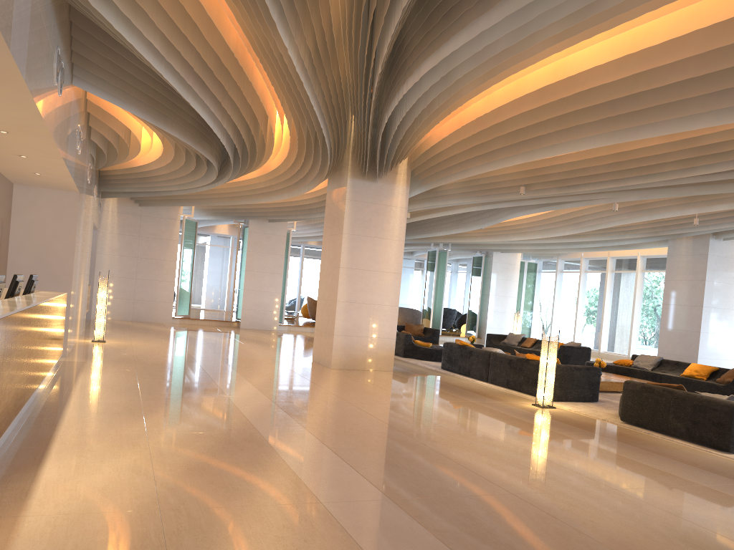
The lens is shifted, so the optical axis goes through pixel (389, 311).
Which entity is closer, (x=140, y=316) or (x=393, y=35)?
(x=393, y=35)

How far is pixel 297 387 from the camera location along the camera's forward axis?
9046 mm

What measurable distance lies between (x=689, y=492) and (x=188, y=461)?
406 cm

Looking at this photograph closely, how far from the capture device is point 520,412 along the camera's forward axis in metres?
8.61

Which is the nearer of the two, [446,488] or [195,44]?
[446,488]

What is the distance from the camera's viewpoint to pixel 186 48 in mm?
6572

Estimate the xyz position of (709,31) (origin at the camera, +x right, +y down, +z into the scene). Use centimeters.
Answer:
(285, -250, 566)

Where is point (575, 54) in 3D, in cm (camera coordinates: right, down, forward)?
(197, -273, 673)

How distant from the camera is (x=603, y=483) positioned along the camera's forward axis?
17.5 feet

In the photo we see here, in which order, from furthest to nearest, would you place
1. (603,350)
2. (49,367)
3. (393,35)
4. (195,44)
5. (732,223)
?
(603,350) > (732,223) > (49,367) > (195,44) > (393,35)

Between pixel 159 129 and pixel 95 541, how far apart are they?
832 cm

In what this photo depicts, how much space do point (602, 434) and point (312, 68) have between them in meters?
5.30

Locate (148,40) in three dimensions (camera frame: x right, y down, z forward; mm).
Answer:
(-2355, -2652, 6211)

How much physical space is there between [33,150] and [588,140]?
6.46 meters

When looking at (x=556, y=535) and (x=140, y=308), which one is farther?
(x=140, y=308)

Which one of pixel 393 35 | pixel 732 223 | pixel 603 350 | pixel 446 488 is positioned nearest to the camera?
pixel 446 488

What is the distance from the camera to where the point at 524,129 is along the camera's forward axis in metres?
8.56

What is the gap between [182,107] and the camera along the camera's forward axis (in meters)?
9.11

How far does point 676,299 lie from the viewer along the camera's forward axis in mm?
16001

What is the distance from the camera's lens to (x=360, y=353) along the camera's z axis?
468 inches

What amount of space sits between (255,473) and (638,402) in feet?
17.9

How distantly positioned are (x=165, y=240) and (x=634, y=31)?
16548mm

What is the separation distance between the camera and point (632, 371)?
14.1 meters
